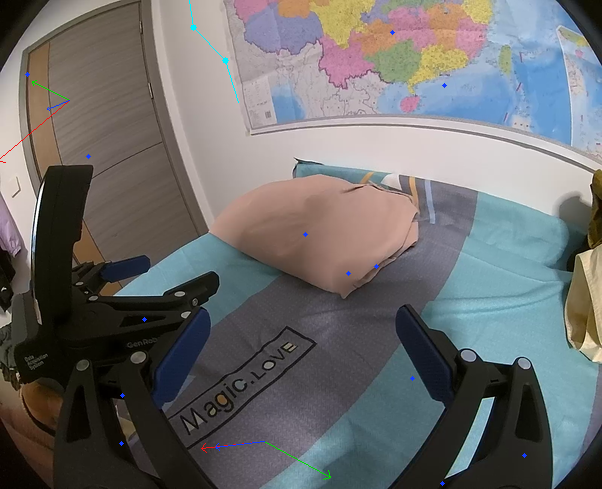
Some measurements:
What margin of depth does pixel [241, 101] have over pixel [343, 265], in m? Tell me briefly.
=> It's 0.320 m farther away.
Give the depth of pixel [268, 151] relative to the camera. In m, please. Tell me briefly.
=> Roughly 0.596 m from the viewpoint.
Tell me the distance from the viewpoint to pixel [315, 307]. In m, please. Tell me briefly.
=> I'd estimate 0.237 m.
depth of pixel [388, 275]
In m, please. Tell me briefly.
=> Around 0.247 m.
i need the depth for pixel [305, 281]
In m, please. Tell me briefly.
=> Close to 0.256 m.
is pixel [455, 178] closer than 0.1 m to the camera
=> Nope.
